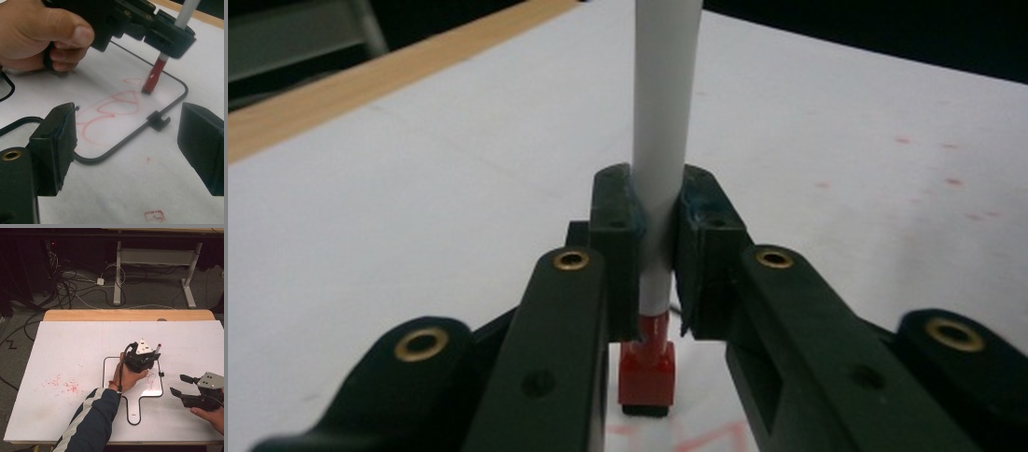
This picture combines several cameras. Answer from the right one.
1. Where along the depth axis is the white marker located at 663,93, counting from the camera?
In camera coordinates, the white marker located at 663,93 has a depth of 3 inches.
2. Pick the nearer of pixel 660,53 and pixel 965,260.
Of pixel 660,53 and pixel 965,260, the one in front from the camera's view is pixel 660,53.
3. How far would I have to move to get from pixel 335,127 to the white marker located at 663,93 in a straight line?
The distance of pixel 335,127 from the white marker located at 663,93 is about 10 inches.
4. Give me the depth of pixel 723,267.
The estimated depth of pixel 723,267 from the camera is 3 inches.
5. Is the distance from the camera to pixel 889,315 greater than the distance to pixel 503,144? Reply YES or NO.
NO
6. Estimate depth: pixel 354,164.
Pixel 354,164 lies at roughly 9 inches from the camera.
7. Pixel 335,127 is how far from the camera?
As far as I can tell, pixel 335,127 is 9 inches from the camera.
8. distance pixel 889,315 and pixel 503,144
Pixel 889,315 and pixel 503,144 sit about 8 inches from each other.
